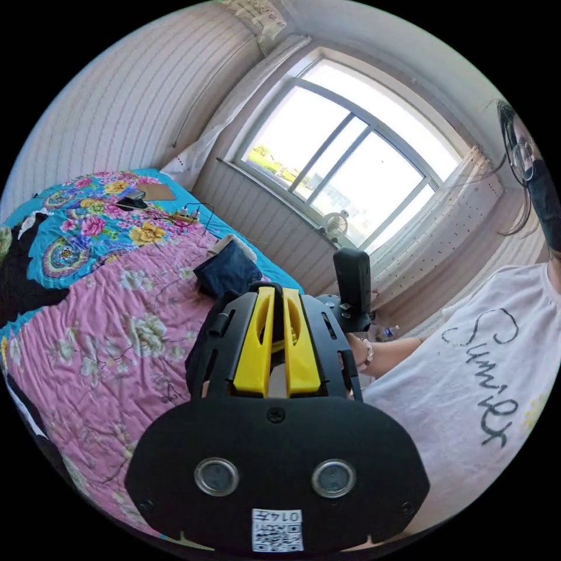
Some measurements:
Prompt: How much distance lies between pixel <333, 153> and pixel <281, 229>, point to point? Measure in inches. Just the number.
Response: 44.3

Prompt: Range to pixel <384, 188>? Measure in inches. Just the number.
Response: 56.7

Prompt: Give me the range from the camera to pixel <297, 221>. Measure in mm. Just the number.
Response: 1829

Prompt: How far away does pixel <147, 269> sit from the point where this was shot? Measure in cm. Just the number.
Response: 69.4

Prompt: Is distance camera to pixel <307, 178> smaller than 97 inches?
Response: Yes

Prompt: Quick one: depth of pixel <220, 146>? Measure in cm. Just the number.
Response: 162.8

